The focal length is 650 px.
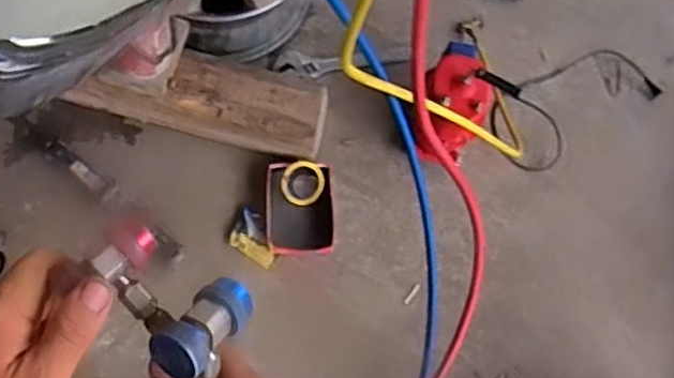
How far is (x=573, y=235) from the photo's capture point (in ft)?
5.146

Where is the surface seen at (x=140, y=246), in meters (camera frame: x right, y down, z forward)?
(-0.105, 0.031, 0.339)

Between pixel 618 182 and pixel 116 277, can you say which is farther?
pixel 618 182

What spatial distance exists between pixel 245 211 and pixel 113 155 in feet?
1.088

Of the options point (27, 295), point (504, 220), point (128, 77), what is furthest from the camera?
point (504, 220)

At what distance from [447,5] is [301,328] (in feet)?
2.836

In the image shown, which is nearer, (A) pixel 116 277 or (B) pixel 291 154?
(A) pixel 116 277

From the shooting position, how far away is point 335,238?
1451 mm

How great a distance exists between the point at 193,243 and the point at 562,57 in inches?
39.10

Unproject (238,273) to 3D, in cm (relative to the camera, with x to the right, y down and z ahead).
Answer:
(-21.9, 18.7, 141.4)

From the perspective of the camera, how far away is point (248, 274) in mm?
1410

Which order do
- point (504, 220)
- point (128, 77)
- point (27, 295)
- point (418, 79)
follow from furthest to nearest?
point (504, 220)
point (128, 77)
point (418, 79)
point (27, 295)

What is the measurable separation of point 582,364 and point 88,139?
1200 millimetres

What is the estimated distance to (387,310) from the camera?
1.413m

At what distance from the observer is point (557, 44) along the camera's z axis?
169.2 cm

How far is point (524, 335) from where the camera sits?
145.6cm

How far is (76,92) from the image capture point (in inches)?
54.90

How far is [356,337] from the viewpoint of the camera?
1.387 metres

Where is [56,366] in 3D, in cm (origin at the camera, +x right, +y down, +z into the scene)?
(-13.7, 8.6, 30.0)

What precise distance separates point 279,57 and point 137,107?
14.17 inches

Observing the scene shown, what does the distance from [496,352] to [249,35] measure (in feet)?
2.985

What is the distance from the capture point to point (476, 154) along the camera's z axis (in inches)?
64.35

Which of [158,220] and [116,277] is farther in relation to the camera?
[158,220]
